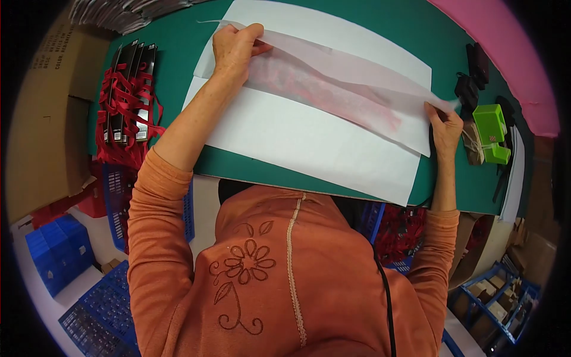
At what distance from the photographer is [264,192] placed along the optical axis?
1.280 feet

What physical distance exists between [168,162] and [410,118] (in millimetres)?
394

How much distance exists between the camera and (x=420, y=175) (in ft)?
0.964

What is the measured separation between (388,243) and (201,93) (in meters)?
0.925

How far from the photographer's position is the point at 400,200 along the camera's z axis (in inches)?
11.87

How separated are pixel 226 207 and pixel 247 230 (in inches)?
7.63

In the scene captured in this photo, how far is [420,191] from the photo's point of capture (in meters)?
0.299

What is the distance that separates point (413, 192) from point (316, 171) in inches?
8.22

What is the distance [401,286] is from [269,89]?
351mm

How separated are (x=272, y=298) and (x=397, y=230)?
0.837 meters

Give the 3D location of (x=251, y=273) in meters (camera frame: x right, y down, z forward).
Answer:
(-0.036, 0.095, 0.165)

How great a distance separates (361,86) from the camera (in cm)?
25.9

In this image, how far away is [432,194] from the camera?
305 mm

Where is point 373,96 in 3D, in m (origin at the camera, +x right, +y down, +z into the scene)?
(0.151, -0.145, 0.267)

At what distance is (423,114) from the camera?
266 millimetres

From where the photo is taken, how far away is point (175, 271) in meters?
0.148

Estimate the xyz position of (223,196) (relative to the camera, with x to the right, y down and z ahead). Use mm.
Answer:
(-181, 48, 500)

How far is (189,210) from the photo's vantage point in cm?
108.8
